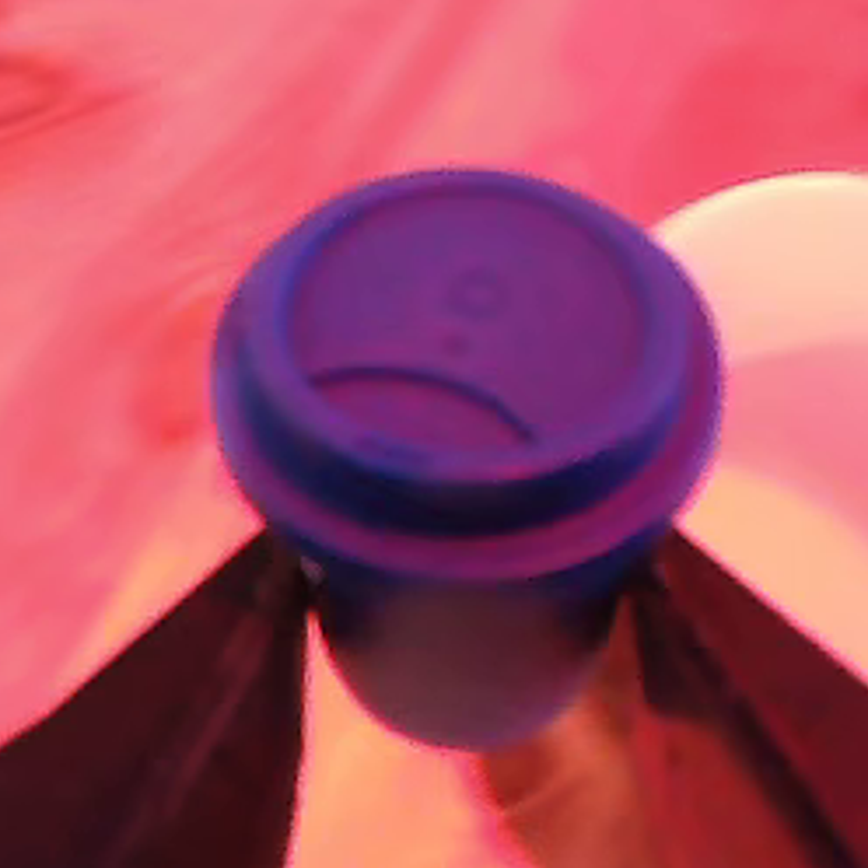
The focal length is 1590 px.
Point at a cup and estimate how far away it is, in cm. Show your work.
Position in the image: (467, 372)
Edges: (226, 313), (646, 551)
Apparent span = sqrt((646 - 226)**2 + (551 - 313)**2) = 483 px
Real span ~ 3.0 cm
Depth = focal length * real span / apparent span = 1590 * 3.0 / 483 = 9.9 cm
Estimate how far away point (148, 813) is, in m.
0.087
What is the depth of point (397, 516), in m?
0.093
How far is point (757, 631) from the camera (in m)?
0.106
